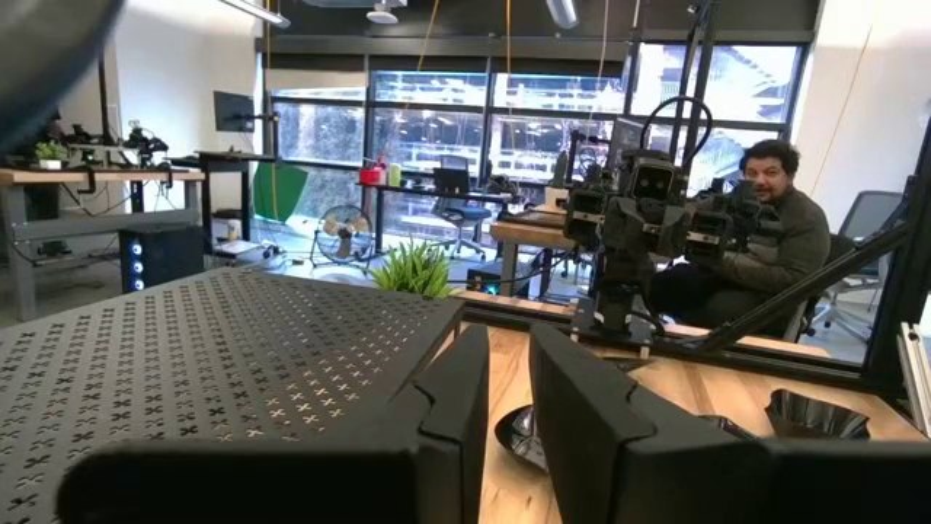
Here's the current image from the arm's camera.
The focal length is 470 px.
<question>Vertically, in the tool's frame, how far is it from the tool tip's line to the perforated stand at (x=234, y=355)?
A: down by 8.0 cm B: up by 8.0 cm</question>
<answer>A</answer>
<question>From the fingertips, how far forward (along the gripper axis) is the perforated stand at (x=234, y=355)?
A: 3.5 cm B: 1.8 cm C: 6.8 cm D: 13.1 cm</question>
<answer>D</answer>
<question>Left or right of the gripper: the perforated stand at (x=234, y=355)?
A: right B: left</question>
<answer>B</answer>
